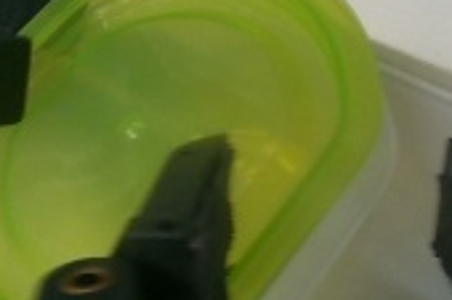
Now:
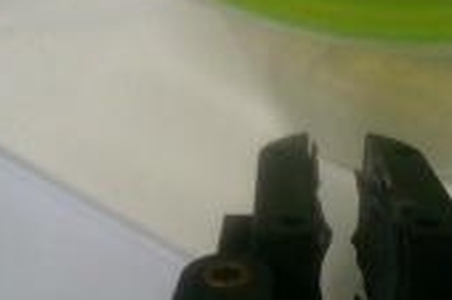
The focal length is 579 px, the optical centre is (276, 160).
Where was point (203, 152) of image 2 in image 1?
out of view
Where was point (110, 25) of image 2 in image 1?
out of view
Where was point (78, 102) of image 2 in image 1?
out of view
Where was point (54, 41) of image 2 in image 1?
out of view
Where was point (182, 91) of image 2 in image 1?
out of view
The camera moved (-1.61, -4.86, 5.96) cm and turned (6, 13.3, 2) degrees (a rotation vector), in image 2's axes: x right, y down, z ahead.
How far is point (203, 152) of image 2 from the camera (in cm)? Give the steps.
Same point in image 1: out of view, so can't triangulate
Depth ≈ 14.8 cm
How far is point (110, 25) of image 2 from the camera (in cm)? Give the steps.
Same point in image 1: out of view, so can't triangulate
Depth ≈ 18.2 cm
